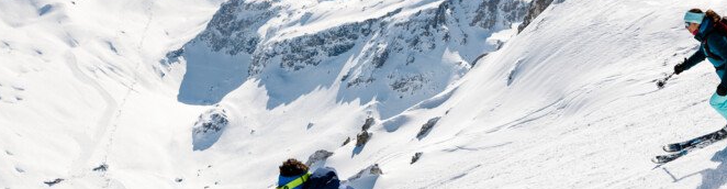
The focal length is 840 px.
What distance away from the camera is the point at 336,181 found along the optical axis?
21.0ft

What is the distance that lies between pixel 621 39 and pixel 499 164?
575 inches

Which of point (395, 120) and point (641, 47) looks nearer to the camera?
point (641, 47)

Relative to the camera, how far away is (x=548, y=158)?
16.0 meters

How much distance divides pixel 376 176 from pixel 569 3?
2229cm

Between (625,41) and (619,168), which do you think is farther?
(625,41)

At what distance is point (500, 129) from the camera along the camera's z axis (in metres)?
24.7

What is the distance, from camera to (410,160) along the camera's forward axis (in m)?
26.4

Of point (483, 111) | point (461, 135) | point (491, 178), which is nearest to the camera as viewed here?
point (491, 178)

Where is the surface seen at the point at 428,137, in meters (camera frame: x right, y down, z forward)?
(2.79, 1.85, 35.74)

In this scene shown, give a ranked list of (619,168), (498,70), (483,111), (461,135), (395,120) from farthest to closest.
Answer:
(395,120)
(498,70)
(483,111)
(461,135)
(619,168)

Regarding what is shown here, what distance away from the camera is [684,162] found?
10.9m

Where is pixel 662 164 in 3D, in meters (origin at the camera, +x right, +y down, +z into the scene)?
(4.10, 0.95, 11.39)

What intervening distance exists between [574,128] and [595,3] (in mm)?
21015

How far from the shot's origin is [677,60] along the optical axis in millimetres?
24647

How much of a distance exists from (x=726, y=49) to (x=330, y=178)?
6.37 meters

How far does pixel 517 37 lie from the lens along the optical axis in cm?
4497

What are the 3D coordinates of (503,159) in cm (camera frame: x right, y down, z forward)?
(308, 144, 1838)

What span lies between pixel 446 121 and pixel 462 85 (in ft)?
35.7

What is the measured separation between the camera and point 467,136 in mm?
25307

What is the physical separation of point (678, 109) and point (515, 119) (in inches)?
391

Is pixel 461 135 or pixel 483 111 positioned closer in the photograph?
pixel 461 135

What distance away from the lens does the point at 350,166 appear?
48365 millimetres
